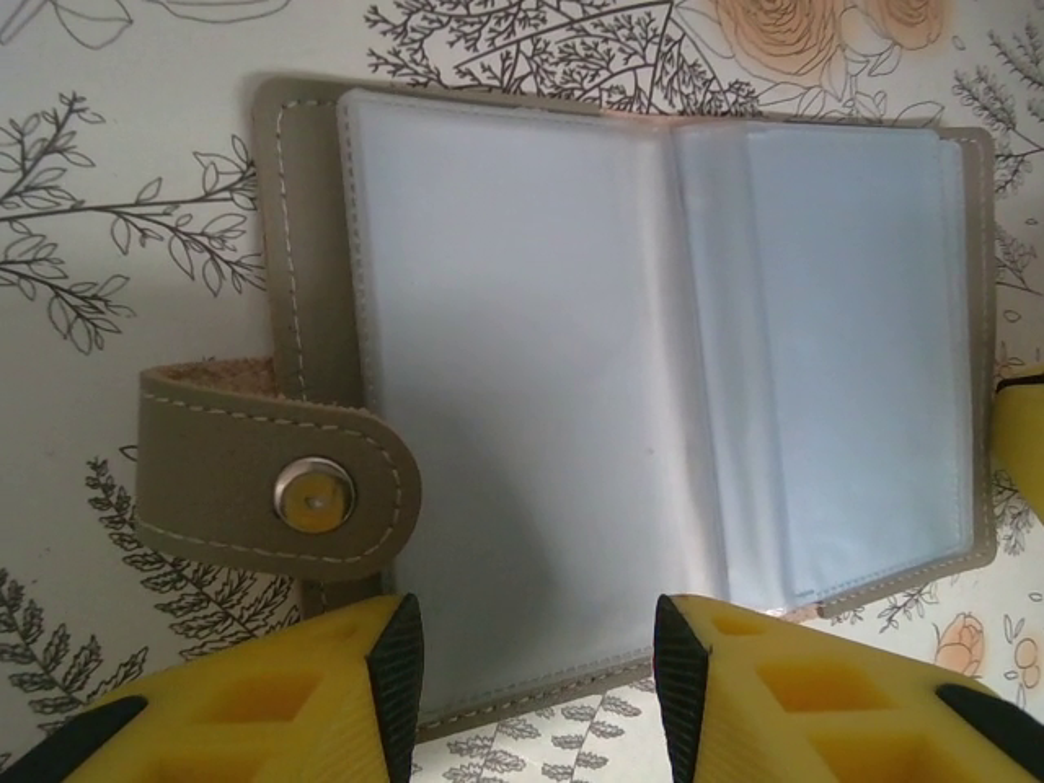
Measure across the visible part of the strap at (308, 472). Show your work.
Physical size ≈ 3.4 cm
Edge pixels: (139, 445), (420, 491)
Apparent size = √((420 − 139)² + (491 − 445)²) = 285 px
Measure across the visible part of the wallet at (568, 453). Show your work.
Physical size ≈ 10.8 cm
Edge pixels: (550, 701), (595, 108)
Apparent size = √((595 − 550)² + (701 − 108)²) = 595 px
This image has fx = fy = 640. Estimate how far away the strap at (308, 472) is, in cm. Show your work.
Depth = focal length × physical size ÷ apparent size = 640 × 3.4 ÷ 285 = 7.6 cm
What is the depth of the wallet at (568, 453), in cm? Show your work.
Depth = focal length × physical size ÷ apparent size = 640 × 10.8 ÷ 595 = 11.6 cm
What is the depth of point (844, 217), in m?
0.133
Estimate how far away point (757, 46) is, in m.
0.134
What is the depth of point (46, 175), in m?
0.086
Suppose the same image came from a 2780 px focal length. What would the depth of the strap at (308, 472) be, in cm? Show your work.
Depth = focal length × physical size ÷ apparent size = 2780 × 3.4 ÷ 285 = 33.2 cm
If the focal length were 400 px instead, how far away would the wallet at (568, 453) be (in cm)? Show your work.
Depth = focal length × physical size ÷ apparent size = 400 × 10.8 ÷ 595 = 7.3 cm
